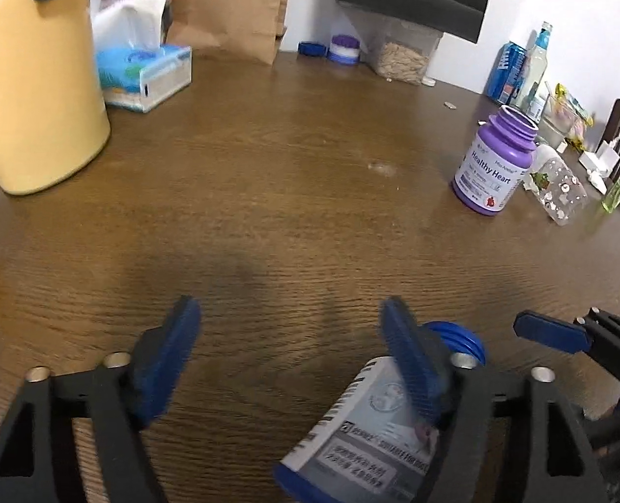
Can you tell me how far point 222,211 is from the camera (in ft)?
0.685

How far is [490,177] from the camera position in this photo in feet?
0.769

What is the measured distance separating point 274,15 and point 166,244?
0.404 m

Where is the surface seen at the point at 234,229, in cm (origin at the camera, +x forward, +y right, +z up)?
(20.1, -5.1, 1.5)

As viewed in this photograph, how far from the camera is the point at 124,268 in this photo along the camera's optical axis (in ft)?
0.540

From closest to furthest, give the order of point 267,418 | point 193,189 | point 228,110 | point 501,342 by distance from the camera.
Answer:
point 267,418 → point 501,342 → point 193,189 → point 228,110

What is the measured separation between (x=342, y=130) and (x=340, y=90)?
0.123 metres

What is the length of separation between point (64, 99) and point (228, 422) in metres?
0.253

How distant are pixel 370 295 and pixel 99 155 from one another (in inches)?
10.31

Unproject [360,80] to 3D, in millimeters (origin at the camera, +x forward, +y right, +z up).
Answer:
(435, 87, 278)

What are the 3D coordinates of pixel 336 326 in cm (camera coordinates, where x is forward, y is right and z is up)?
(17.2, 1.5, -4.3)

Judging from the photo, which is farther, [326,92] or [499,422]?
[326,92]

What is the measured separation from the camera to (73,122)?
0.576ft

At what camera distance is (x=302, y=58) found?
46.7 cm

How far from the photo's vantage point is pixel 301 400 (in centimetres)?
14.2

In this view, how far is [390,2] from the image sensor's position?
334mm

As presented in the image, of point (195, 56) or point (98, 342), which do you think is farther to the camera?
point (195, 56)

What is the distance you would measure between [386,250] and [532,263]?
166 millimetres

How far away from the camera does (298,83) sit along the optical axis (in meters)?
0.378

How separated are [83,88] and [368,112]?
0.324 meters

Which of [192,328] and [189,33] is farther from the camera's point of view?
[189,33]

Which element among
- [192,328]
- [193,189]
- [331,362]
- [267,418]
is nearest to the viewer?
[192,328]

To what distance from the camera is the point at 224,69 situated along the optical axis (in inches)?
14.84
